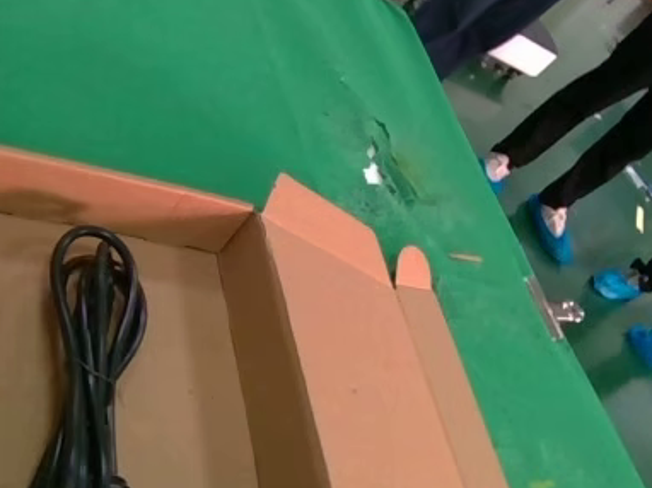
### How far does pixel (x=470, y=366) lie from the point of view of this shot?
The camera depth at pixel (x=470, y=366) is 588 mm.

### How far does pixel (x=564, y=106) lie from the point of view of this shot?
The camera depth at pixel (x=564, y=106) is 2250 mm.

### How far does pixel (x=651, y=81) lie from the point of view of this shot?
The camera depth at pixel (x=651, y=81) is 2041 mm.

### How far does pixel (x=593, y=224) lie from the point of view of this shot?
The camera depth at pixel (x=593, y=224) is 2904 mm.

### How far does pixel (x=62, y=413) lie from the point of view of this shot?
The camera depth at pixel (x=62, y=413) is 321 mm.

